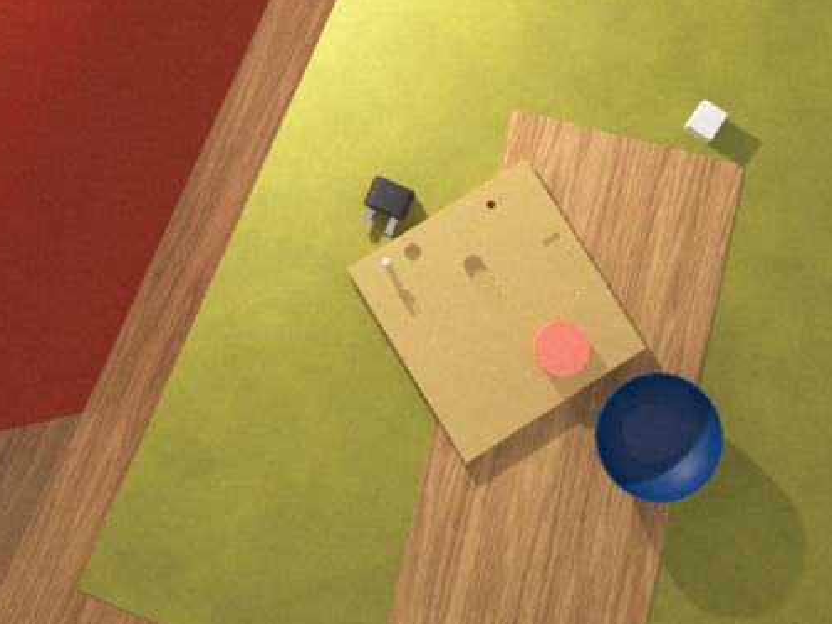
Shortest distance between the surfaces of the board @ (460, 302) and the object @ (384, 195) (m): 0.005 meters
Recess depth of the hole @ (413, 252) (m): 0.009 meters
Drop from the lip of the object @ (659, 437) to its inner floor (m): 0.037 meters
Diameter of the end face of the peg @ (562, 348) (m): 0.047 meters
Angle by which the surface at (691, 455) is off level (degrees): 39 degrees
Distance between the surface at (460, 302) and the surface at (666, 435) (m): 0.216 meters
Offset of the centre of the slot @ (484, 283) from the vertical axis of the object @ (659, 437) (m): 0.197 meters
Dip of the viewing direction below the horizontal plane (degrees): 89 degrees
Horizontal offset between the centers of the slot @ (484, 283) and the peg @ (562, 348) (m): 0.088 meters
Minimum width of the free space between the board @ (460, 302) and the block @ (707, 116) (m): 0.138 meters
